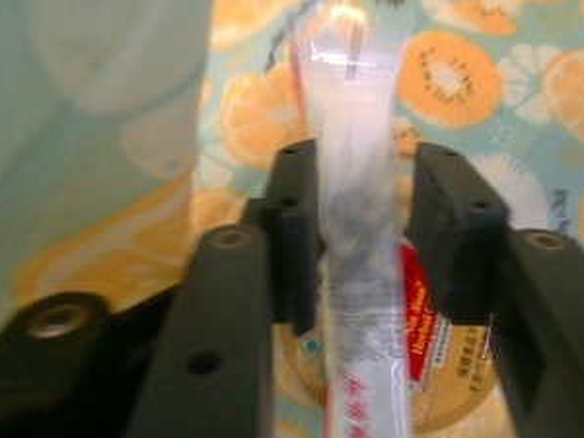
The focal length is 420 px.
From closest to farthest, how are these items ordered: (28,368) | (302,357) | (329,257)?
(28,368), (329,257), (302,357)

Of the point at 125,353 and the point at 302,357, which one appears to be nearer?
the point at 125,353

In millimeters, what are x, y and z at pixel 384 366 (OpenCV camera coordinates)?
(19, 31, 86)

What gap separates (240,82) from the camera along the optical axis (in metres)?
0.18

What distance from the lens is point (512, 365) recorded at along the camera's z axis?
0.07 metres

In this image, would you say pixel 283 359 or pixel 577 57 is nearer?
pixel 283 359

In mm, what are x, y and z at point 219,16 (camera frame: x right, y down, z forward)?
(-31, -87, 186)

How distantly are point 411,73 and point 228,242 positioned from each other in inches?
5.11

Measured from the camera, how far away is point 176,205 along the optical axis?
158 millimetres

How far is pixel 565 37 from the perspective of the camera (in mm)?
175

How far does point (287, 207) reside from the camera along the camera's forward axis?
0.08 meters

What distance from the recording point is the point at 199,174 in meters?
0.16

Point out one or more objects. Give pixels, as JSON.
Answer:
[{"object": "red label", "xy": [415, 361]}]

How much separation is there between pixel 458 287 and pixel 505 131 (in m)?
0.11

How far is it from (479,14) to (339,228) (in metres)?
0.15

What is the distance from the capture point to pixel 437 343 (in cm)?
11.9

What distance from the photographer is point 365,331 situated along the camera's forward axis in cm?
8.8
